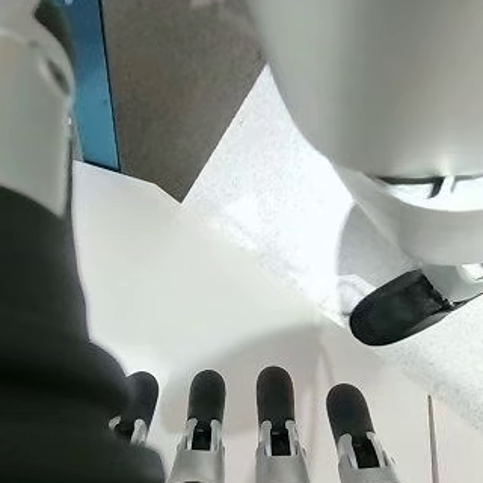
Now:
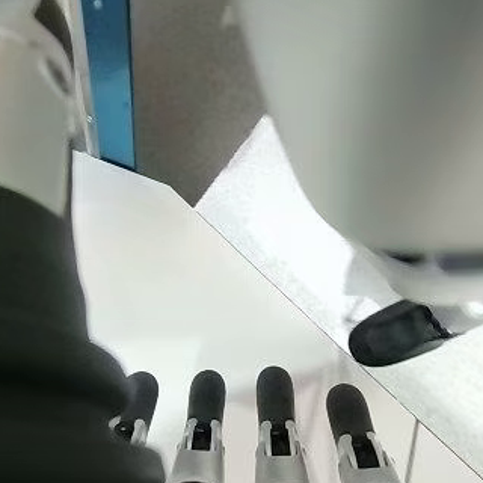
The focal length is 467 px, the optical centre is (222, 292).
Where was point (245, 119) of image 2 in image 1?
[224, 110]
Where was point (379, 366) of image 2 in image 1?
[382, 344]
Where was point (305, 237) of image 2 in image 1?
[297, 223]
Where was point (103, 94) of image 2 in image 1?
[80, 95]
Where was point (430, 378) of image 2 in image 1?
[435, 351]
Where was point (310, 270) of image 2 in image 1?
[304, 256]
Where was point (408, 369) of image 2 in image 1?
[411, 344]
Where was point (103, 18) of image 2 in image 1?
[75, 16]
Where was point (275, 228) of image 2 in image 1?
[265, 217]
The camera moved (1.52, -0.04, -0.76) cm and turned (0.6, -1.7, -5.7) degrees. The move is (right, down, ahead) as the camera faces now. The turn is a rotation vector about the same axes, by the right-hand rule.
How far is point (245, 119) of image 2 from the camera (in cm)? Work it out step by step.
Match in image 1: (224, 110)
Lens distortion: small
Without the rotation = (224, 110) rotated by (-0.6, 1.7, 5.7) degrees = (256, 117)
Parallax in x = 256 - 245 = 11 px
Pixels from centre = 256 - 222 = 34 px
Depth = (focal length * move right - pixels from centre * move ahead) / parallax = (467 * 1.52 - 34 * (-0.76)) / 11 = (709.84 - (-25.84)) / 11 = 735.68 / 11 = 66.9 cm
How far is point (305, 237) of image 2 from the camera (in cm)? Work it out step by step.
Match in image 1: (297, 223)
Lens distortion: small
Without the rotation = (297, 223) rotated by (-0.6, 1.7, 5.7) degrees = (317, 236)
Parallax in x = 317 - 305 = 12 px
Pixels from centre = 317 - 222 = 95 px
Depth = (focal length * move right - pixels from centre * move ahead) / parallax = (467 * 1.52 - 95 * (-0.76)) / 12 = (709.84 - (-72.2)) / 12 = 782.04 / 12 = 65.2 cm
